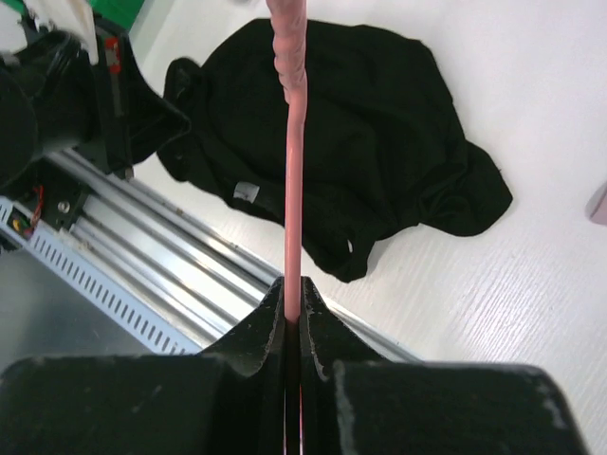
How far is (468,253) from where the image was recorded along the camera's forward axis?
1.049 feet

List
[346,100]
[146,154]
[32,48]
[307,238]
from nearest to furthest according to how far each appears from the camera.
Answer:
[32,48] → [146,154] → [346,100] → [307,238]

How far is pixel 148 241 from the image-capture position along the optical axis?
423 millimetres

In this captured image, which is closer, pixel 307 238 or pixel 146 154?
pixel 146 154

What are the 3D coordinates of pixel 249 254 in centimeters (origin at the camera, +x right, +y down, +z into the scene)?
(-5.5, 2.5, 38.5)

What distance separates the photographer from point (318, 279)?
360 millimetres

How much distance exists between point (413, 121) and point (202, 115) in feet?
0.59

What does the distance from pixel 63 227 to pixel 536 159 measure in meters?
0.52

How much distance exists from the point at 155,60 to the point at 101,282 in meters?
0.27

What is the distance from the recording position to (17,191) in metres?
0.45

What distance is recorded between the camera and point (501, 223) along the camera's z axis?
12.29 inches

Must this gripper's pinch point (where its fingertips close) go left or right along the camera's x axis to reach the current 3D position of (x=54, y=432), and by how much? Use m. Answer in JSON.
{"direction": "left", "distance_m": 0.016}

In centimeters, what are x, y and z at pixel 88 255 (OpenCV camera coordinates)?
(-26.1, 3.0, 44.7)

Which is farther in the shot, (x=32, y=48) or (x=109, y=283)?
(x=109, y=283)

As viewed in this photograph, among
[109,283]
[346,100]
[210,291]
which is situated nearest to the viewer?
[346,100]

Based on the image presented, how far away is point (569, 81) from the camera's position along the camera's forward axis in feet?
0.98

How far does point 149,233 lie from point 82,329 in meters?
0.15

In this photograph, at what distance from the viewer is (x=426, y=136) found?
299mm

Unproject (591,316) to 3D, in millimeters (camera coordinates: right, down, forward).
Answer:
(228, 68, 291)

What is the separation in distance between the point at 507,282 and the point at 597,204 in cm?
9.2

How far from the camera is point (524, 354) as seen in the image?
30.4cm

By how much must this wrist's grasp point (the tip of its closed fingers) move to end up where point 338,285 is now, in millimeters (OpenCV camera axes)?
(37, 32, 205)

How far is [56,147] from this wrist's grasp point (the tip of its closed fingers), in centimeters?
18.6

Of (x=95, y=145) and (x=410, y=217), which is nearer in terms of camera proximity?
(x=95, y=145)

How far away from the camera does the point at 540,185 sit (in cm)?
30.4

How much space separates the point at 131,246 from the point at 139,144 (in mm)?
178

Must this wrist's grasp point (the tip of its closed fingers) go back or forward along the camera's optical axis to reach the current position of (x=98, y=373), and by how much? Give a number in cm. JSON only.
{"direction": "back", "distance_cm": 11.6}
